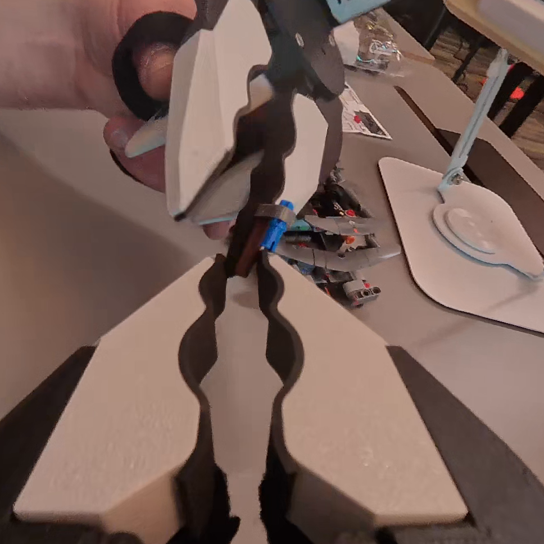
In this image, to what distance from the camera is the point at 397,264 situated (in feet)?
1.280

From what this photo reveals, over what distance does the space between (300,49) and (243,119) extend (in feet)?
0.124

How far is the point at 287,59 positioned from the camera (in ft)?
0.673

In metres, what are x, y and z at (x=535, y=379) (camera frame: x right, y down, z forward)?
(0.195, 0.082, 0.347)

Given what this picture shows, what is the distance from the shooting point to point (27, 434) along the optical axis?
70 millimetres

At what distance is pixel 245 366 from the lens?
0.855ft

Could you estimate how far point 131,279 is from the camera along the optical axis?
0.905 feet

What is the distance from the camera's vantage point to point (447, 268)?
1.334ft

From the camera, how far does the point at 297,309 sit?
0.347 ft

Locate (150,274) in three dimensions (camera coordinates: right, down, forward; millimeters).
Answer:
(-79, 3, 284)

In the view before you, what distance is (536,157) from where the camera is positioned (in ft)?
9.921

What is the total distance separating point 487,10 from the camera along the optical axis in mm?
379

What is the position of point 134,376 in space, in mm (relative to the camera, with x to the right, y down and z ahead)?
(-27, 20, 84)
